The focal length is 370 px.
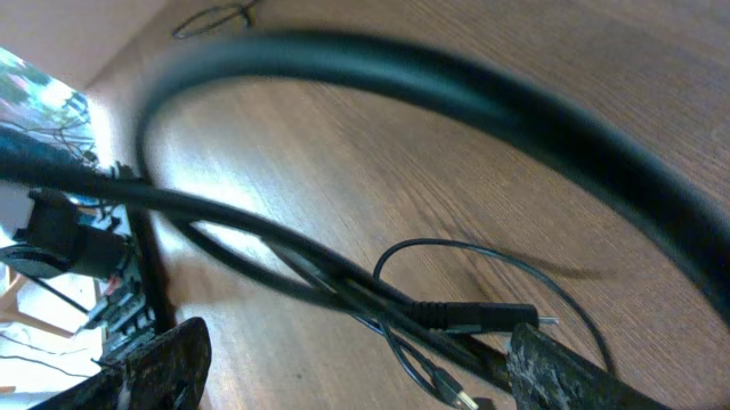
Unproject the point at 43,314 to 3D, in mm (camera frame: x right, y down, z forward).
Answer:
(-1625, 567, 1875)

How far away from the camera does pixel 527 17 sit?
1.329ft

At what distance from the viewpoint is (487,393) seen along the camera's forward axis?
290mm

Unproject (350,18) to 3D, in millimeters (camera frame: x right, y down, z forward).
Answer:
(-16, -267, 531)

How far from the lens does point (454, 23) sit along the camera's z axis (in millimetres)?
446

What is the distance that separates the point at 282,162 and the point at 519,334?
42.5 centimetres

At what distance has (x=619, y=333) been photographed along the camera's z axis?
10.60 inches

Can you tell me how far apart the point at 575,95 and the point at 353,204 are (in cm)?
24.5

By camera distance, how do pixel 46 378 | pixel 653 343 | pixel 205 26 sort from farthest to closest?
pixel 46 378
pixel 205 26
pixel 653 343

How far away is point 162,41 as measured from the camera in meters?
0.755

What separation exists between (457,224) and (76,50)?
90.3 cm

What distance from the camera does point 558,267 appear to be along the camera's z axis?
302 millimetres

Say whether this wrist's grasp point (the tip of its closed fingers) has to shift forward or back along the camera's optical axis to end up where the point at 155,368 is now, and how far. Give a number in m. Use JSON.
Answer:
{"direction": "back", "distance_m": 0.026}

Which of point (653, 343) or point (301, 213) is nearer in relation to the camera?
point (653, 343)

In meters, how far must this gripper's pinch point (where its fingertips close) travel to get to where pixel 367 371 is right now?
0.268

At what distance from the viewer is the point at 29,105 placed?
2133mm

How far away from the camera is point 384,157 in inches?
16.37

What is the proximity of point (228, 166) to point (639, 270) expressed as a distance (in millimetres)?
479

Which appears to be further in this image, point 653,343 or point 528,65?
point 528,65

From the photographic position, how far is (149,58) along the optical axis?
75.2 centimetres

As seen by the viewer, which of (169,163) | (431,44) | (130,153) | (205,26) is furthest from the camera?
(205,26)

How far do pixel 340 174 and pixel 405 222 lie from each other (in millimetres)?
104

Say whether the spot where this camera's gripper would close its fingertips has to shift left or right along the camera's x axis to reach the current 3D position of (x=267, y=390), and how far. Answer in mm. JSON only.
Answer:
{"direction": "left", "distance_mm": 95}

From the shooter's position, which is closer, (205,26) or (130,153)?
(130,153)

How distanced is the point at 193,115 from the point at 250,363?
0.415 m

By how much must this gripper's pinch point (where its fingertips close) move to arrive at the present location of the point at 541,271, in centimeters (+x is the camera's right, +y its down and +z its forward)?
(14.9, 2.1, 21.1)

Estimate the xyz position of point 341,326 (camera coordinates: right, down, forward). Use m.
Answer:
(-0.020, 0.120, 0.364)
